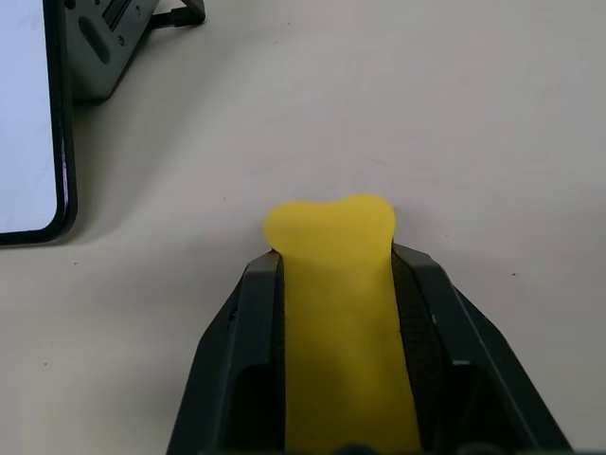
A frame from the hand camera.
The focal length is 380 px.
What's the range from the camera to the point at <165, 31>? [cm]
Looks like 21.9 cm.
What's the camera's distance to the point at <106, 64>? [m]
Its depth is about 0.172 m.
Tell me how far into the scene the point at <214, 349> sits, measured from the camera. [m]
I'd estimate 0.065 m.
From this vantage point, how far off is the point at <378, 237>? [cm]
9.8 cm.
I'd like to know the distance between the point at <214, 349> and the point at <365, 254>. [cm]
Around 4.6 cm, point to point.
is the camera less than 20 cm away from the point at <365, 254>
Yes.
